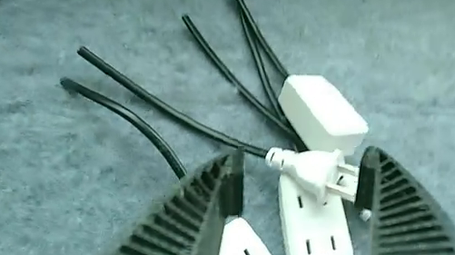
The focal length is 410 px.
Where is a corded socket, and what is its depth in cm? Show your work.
Pixel: (316, 232)
Endpoints: (281, 227), (345, 219)
Size in pixels = sqrt((345 - 281)**2 + (227 - 219)**2) = 64 px
Real size ~ 3.2 cm
Distance from the camera = focal length * real size / size in pixels = 410 * 3.2 / 64 = 20.5 cm
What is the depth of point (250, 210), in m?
0.218
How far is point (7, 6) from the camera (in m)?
0.266
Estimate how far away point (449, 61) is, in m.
0.277
